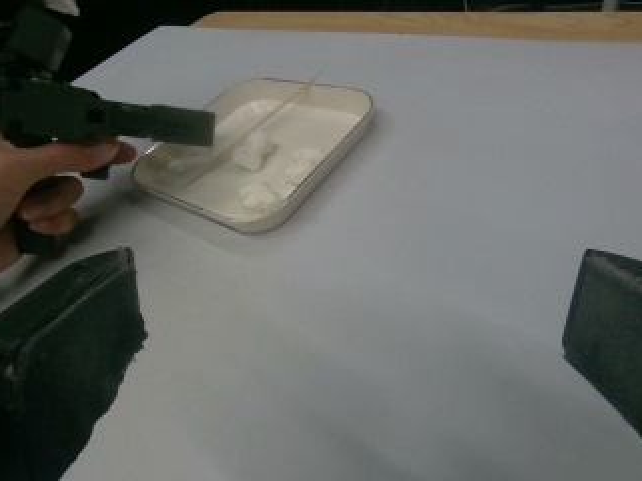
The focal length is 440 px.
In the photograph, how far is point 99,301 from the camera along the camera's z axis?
2.80 inches

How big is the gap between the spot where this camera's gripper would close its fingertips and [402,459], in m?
0.097

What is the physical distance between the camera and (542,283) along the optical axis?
0.673 feet

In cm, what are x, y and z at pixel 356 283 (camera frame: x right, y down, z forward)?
(1.8, 2.3, 22.9)

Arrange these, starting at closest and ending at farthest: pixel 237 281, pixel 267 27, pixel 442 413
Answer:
pixel 442 413, pixel 237 281, pixel 267 27

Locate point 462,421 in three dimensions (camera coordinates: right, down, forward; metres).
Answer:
(0.055, 0.071, 0.172)

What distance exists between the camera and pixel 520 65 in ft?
1.096

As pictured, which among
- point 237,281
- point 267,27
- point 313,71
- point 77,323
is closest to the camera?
point 77,323

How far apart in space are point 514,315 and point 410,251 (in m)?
0.061

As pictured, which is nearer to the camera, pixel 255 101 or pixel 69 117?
pixel 69 117

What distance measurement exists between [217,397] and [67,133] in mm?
179

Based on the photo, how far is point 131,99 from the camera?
46.7 centimetres

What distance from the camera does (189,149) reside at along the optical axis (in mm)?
357

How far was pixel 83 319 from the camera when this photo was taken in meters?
0.067

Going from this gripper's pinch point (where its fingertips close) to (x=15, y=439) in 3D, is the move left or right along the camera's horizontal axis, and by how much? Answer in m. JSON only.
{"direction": "left", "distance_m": 0.045}

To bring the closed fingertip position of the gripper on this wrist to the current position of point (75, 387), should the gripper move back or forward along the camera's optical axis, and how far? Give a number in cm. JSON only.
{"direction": "back", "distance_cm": 4.7}

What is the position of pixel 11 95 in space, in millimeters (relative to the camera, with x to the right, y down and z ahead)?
(-172, -81, 233)

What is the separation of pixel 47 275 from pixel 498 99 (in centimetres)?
33.8

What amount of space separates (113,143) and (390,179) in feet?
0.588

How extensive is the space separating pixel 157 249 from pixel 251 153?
9.4cm

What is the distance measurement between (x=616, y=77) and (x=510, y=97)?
0.218ft

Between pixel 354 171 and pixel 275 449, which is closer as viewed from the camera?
pixel 275 449

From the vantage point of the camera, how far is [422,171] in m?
0.278

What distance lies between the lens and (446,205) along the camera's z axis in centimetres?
25.2

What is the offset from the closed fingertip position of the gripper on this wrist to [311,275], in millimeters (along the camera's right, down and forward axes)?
(-10, 11, 127)

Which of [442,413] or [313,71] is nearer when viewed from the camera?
[442,413]

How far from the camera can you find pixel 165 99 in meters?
0.446
